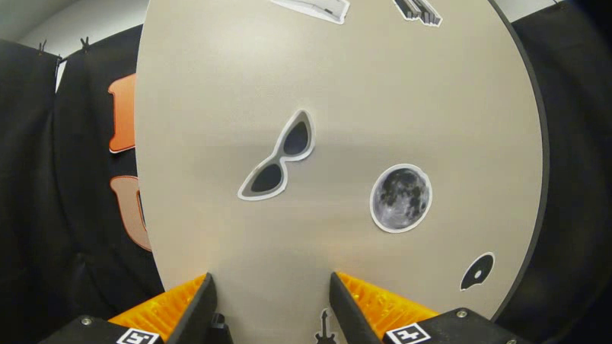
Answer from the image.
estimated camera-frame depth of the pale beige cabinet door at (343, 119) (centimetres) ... 12.8
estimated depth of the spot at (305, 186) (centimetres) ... 12.8
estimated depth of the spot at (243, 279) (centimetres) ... 12.9
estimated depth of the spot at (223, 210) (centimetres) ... 12.2
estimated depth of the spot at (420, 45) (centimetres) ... 13.3
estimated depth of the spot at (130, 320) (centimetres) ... 6.6
